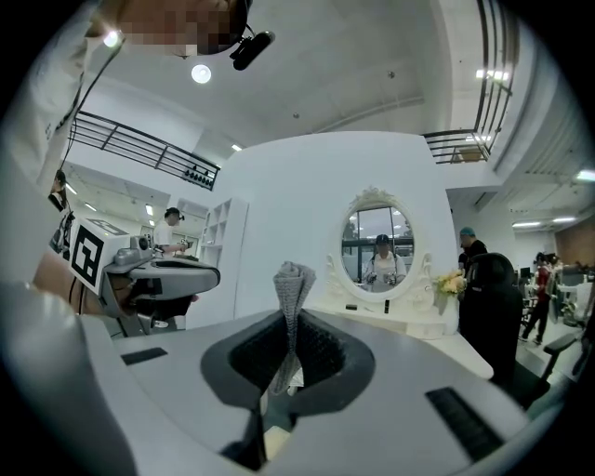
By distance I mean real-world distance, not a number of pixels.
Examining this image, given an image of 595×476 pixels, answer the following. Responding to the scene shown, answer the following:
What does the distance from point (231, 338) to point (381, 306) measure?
804 mm

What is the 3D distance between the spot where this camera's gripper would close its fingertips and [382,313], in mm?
709

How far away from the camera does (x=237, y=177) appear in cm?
222.9

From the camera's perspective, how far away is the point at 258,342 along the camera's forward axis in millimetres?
71

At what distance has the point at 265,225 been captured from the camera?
1.446 m

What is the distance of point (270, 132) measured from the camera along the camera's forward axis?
3637 mm

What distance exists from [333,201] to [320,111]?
403.6 cm

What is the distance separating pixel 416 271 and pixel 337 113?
4.695 meters

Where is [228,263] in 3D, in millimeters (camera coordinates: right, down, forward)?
(-797, 258, 1558)

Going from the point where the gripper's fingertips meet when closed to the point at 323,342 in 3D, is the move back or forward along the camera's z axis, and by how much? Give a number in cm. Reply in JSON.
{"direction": "back", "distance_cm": 3.4}

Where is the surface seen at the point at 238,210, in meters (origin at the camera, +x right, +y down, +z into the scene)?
(-0.726, -0.394, 1.684)

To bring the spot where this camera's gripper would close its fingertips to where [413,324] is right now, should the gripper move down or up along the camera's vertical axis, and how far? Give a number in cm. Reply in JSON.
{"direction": "down", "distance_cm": 31.9}

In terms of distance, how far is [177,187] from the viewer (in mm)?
2318

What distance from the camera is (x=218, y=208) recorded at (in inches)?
73.50

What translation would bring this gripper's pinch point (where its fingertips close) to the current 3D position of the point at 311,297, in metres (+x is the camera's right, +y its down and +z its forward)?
(0.120, 0.345, 0.847)

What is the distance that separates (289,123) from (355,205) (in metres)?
4.178

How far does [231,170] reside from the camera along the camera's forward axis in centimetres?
253.3

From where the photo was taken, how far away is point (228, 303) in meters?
1.511

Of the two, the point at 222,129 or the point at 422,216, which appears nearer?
the point at 422,216

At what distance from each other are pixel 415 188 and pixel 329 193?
1.925ft

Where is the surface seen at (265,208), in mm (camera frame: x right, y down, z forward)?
(-336, -364, 1508)

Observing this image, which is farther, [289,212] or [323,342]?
[289,212]

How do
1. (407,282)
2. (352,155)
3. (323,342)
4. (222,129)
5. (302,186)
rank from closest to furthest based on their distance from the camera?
(323,342) < (407,282) < (352,155) < (302,186) < (222,129)

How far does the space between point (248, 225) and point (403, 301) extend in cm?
163.1

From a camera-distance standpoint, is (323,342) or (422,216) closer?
(323,342)

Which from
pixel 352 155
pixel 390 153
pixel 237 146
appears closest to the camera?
pixel 390 153

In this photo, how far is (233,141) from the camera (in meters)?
3.554
